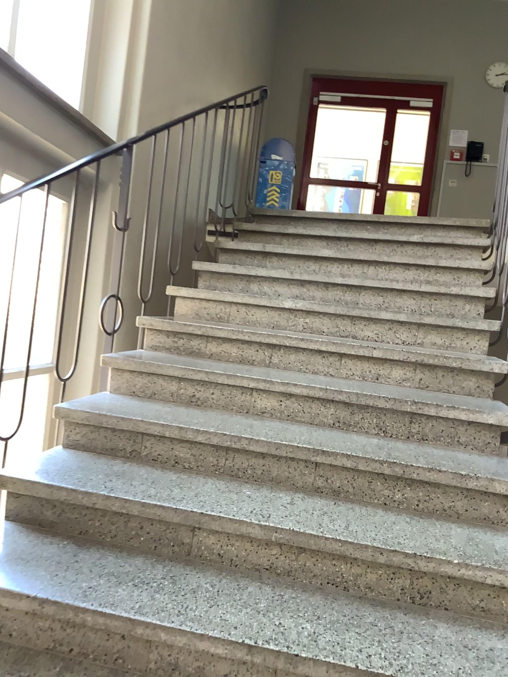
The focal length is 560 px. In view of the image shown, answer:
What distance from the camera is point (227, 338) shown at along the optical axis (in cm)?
259

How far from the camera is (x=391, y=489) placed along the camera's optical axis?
1826 mm

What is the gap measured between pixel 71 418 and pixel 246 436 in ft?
2.08

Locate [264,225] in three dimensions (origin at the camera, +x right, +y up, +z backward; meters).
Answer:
(0.08, 0.72, -3.81)

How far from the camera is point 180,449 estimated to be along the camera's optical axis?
6.44 ft

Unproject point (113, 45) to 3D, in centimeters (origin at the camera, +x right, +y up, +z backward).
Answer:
(-73, 150, -295)

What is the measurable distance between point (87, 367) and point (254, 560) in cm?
119

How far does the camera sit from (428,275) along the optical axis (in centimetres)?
306

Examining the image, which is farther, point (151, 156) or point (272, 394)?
point (151, 156)

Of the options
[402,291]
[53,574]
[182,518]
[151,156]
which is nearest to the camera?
[53,574]

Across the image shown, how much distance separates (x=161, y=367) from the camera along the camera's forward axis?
2287 mm

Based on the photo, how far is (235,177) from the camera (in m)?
3.82

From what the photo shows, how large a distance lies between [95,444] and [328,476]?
84cm

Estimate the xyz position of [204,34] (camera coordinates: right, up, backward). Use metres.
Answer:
(-0.36, 2.14, -4.07)

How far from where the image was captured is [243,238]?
3713 mm

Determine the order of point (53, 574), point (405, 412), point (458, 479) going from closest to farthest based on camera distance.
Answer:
point (53, 574) < point (458, 479) < point (405, 412)

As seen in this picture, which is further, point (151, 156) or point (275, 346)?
point (151, 156)

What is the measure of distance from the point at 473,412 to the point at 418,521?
1.73 ft

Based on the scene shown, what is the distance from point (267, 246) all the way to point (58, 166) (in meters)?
1.49

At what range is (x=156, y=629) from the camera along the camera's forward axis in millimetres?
1349

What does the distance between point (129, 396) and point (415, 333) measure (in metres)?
1.31

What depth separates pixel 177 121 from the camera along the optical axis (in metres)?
2.91

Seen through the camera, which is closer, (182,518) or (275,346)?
(182,518)
